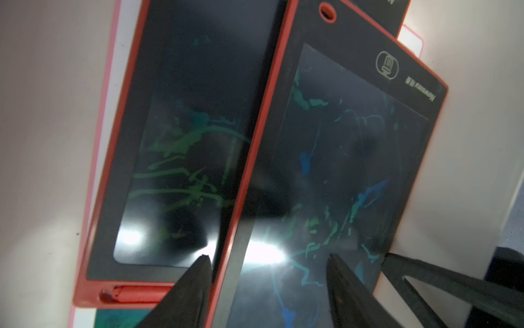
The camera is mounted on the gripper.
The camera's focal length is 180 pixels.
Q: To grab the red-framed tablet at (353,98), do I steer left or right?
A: right
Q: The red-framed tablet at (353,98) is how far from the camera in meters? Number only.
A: 0.116
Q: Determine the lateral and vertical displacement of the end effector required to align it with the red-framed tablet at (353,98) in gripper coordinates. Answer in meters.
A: 0.056 right, then 0.069 up
